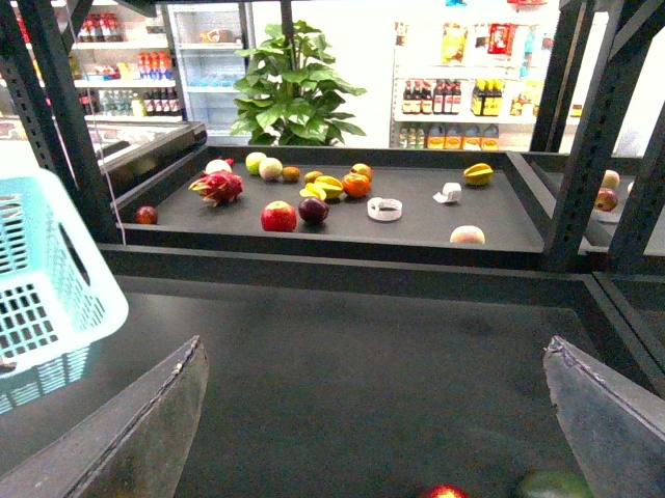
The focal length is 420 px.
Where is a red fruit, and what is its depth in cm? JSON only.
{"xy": [277, 215], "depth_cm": 108.4}
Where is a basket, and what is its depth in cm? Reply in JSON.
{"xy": [63, 301], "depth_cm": 56.8}
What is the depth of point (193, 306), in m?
0.83
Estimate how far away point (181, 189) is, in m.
1.38
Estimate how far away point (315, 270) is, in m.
0.85
